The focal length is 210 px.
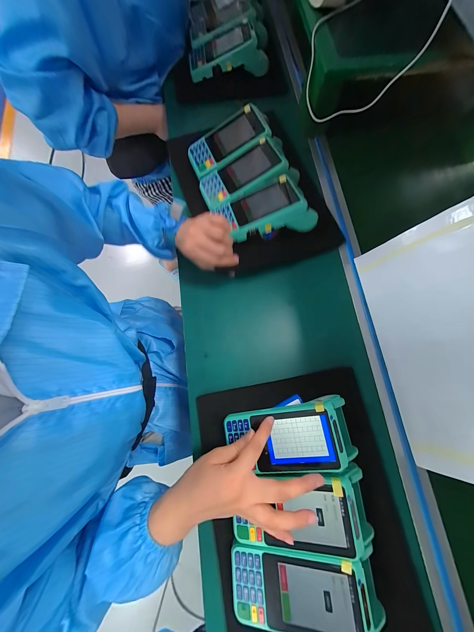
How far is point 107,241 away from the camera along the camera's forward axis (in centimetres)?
36.2

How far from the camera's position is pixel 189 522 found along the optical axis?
0.231m

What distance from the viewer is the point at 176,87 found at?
51.9 cm

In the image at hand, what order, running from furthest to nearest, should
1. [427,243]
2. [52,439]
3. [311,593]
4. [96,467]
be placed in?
1. [427,243]
2. [311,593]
3. [96,467]
4. [52,439]

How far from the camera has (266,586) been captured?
0.245 m

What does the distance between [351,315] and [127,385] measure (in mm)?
377

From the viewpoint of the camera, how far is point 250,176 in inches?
13.90

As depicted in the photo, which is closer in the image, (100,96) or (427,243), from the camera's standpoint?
(427,243)

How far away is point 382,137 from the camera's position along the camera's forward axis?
1.430ft

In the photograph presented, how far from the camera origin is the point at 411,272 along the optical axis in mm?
324

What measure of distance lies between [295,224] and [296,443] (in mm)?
316

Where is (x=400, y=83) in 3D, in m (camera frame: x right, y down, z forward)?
(0.264, -0.374, 0.338)

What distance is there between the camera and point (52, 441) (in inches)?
6.80

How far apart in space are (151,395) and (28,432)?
9.37 inches

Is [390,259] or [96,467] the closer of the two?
[96,467]

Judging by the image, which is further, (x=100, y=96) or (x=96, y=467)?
(x=100, y=96)

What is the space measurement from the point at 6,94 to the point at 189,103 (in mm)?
365

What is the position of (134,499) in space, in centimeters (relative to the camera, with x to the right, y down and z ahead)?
(-12.9, 23.1, 26.5)

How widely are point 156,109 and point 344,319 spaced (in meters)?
0.607

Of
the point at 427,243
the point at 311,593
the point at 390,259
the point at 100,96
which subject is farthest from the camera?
the point at 100,96

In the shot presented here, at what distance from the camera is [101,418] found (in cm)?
21.6

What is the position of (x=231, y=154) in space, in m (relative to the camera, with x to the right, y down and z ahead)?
(-0.010, -0.283, 0.368)

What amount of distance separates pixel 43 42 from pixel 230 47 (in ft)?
0.869
